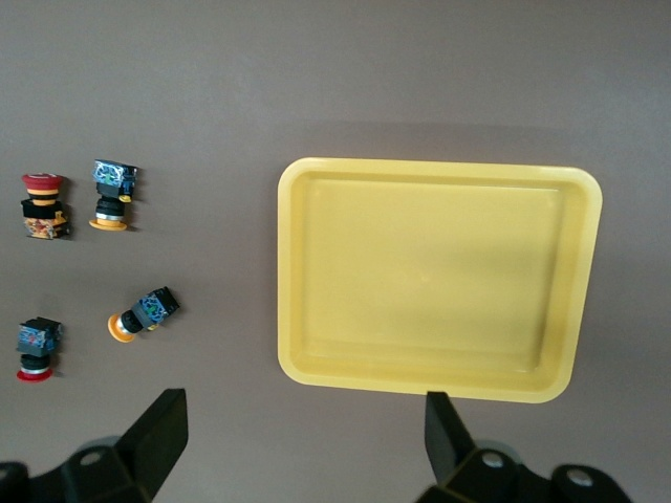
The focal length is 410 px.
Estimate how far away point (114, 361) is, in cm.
54.2
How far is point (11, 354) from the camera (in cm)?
55.8
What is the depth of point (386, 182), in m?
0.449
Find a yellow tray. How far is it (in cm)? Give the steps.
Pixel: (434, 277)
Endpoints: (278, 273), (586, 286)
Span in pixels = √((586 − 278)² + (286 − 273)²) = 308 px
Real span ≈ 33.1 cm
Distance from the camera = focal length × real span / span in pixels = 410 × 33.1 / 308 = 44.1 cm
